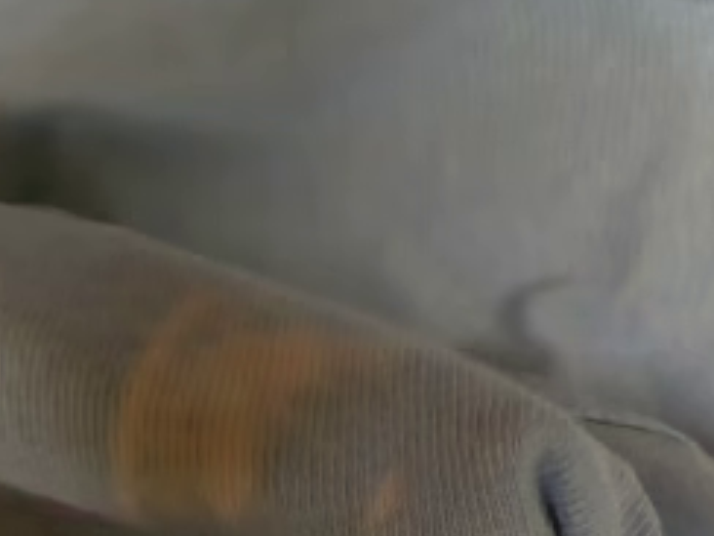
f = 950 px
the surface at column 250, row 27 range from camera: 7.1 in
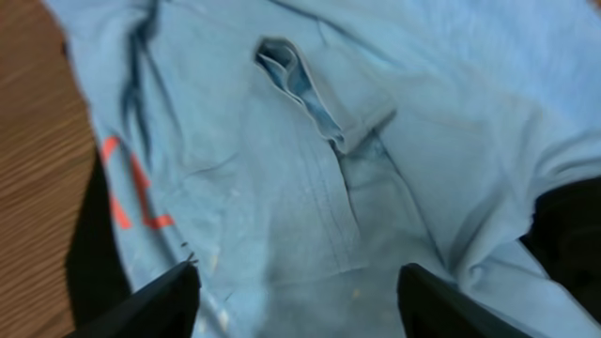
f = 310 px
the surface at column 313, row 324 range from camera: 6.2 in
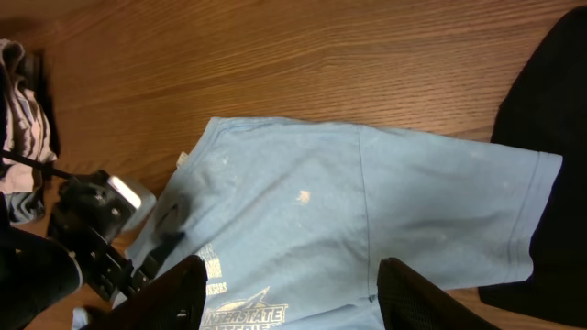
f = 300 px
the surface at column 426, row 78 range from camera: 11.3 in
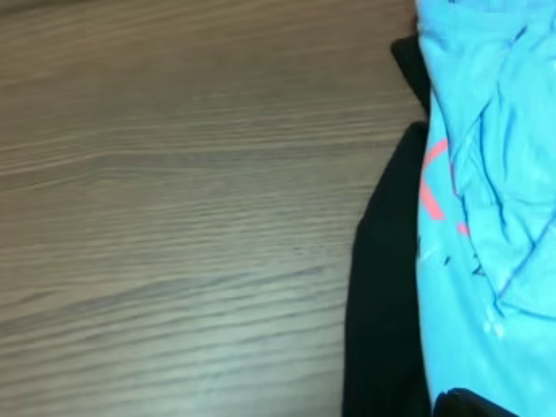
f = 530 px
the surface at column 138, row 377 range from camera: 13.1 in
